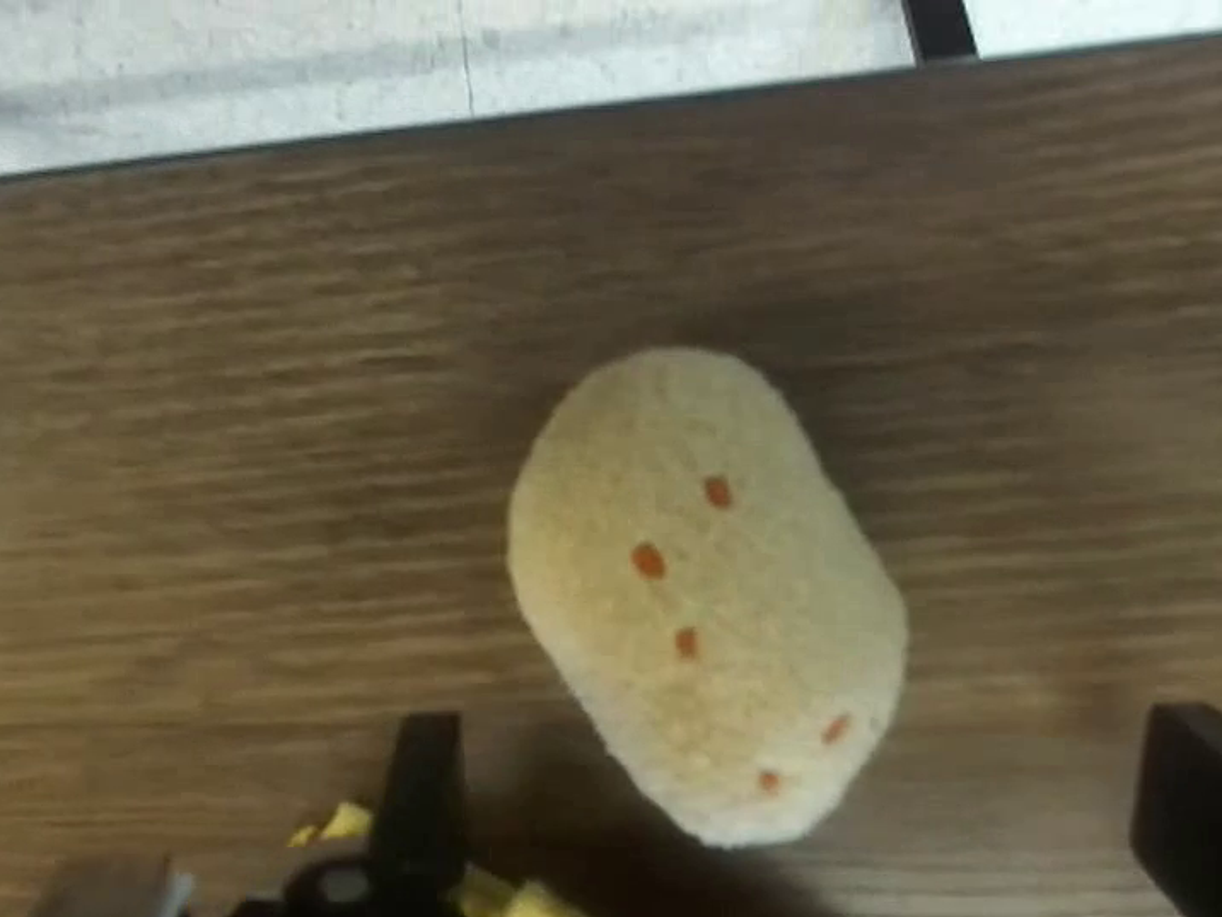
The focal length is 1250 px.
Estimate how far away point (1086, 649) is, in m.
0.17
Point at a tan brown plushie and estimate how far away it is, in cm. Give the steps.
Location: (710, 603)
Edges: (580, 384), (832, 806)
Size in the image = sqrt((832 - 580)^2 + (806 - 384)^2) = 492 px
True size: about 5.9 cm
Distance from the camera = focal length * true size / size in the image = 1250 * 5.9 / 492 = 15.0 cm
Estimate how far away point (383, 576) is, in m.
0.17
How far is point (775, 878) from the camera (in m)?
0.18
